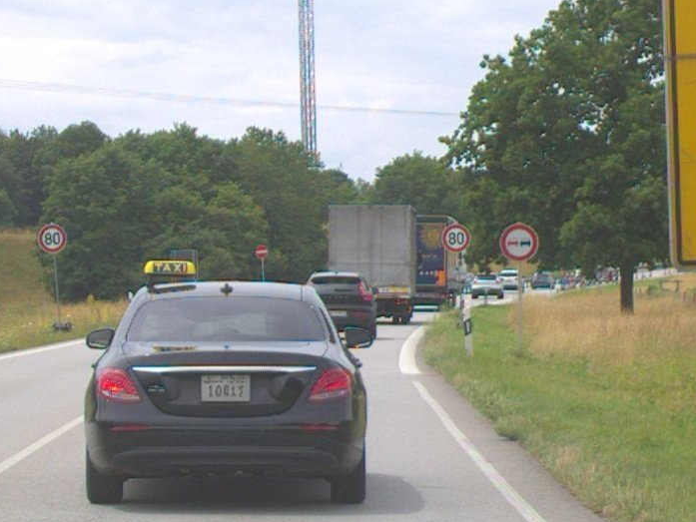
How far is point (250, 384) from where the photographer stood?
2083 centimetres

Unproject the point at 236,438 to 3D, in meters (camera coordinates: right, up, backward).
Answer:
(-0.67, -1.06, -20.64)

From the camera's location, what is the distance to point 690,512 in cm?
2046

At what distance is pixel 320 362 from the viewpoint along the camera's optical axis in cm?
2086

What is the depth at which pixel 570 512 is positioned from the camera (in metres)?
22.0

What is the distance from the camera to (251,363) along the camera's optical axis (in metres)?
20.9

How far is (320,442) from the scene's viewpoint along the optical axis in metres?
20.8

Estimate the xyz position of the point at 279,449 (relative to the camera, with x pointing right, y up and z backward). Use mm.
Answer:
(-418, -1135, -20731)

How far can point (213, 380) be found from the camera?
68.1ft

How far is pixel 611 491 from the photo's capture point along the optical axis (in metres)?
23.2

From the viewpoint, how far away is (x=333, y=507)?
22.6 metres
